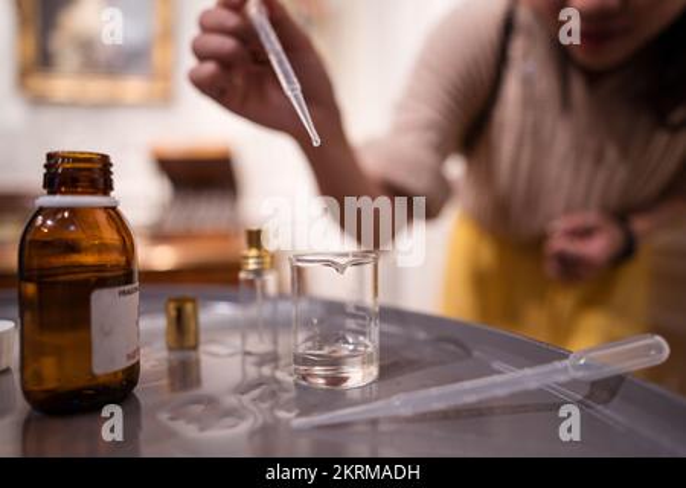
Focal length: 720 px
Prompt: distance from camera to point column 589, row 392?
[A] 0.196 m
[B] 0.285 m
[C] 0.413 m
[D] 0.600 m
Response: B

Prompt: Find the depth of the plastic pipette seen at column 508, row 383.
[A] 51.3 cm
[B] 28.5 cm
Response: B

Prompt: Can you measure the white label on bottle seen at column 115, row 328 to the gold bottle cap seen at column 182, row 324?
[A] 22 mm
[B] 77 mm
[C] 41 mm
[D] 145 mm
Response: B

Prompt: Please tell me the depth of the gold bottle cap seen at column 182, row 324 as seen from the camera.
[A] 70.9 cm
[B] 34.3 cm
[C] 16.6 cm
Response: B

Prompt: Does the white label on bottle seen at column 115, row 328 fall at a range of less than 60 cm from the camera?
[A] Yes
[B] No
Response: A

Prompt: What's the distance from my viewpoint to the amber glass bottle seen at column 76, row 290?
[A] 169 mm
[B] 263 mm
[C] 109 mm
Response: B

